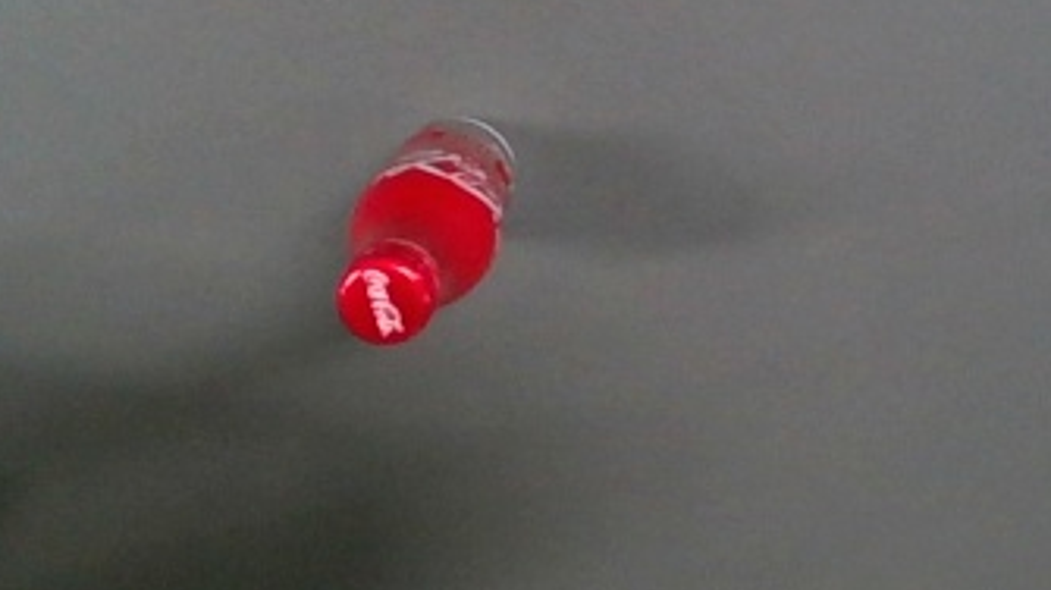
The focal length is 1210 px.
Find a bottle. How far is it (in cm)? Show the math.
Position in the image: (431, 208)
Endpoints: (352, 215), (493, 248)
Span in pixels = √((493 - 352)² + (248 - 215)²) = 145 px
Real span ≈ 4.8 cm
Depth = focal length × real span / span in pixels = 1210 × 4.8 / 145 = 40.1 cm
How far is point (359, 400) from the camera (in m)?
0.558
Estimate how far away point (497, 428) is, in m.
0.564
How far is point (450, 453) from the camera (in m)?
0.566
